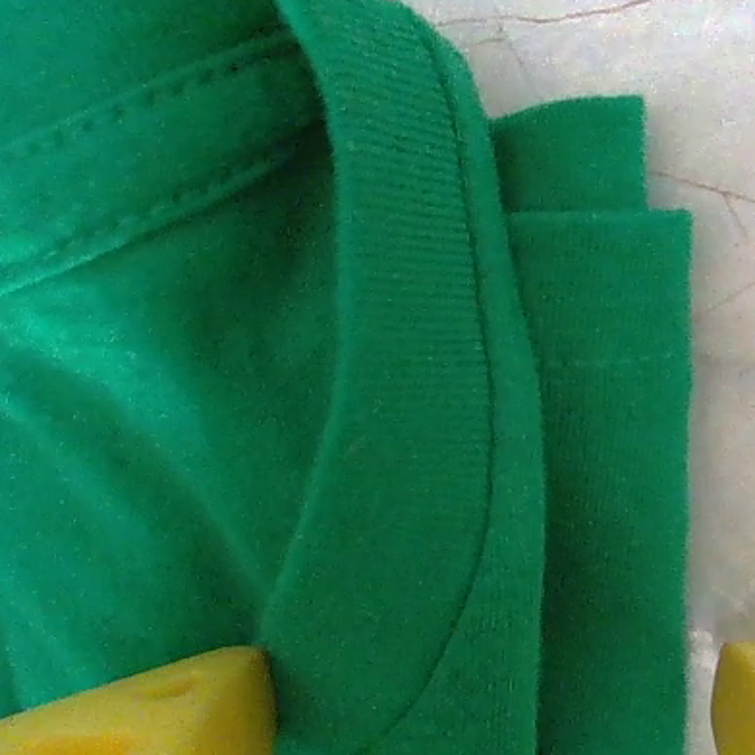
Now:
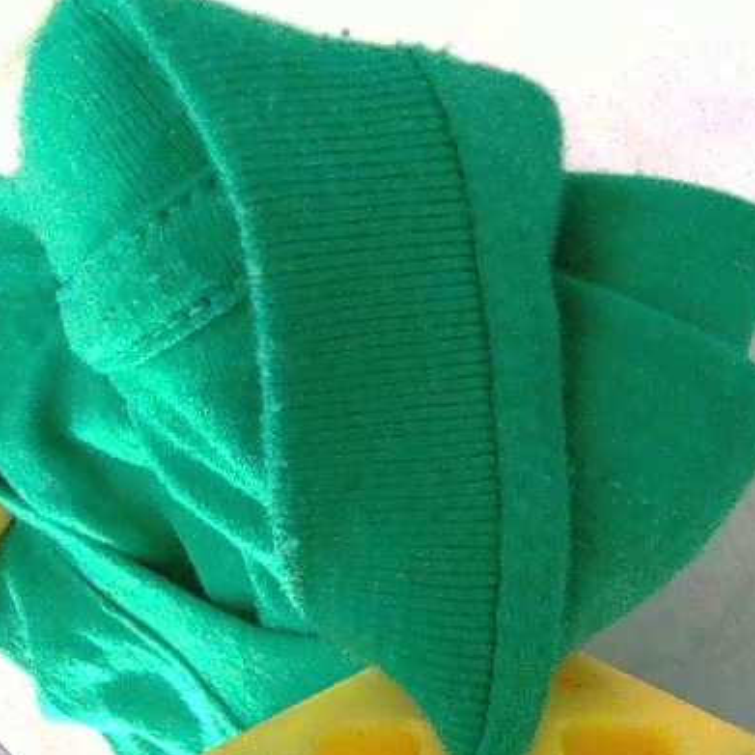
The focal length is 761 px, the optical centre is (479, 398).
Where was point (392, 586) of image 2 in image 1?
moved
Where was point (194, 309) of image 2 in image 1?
moved
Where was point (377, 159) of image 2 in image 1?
moved
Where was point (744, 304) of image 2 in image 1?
moved
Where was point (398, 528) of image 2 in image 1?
moved
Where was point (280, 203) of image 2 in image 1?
moved
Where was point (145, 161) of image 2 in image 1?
moved
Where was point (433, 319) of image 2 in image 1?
moved
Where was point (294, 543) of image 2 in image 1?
moved
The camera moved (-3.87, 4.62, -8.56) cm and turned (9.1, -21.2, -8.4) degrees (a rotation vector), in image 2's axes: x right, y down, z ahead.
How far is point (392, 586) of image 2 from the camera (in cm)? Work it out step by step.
Match in image 1: it moved, so can't triangulate
Depth by eye ≈ 6.6 cm
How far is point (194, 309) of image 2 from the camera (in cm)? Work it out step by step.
Match in image 1: it moved, so can't triangulate
Depth by eye ≈ 7.4 cm
